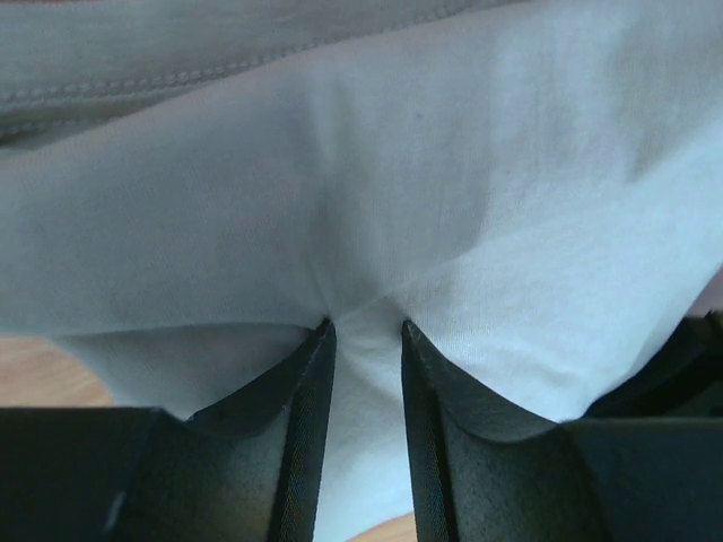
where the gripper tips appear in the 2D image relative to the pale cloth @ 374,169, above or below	below
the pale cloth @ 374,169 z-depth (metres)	0.118
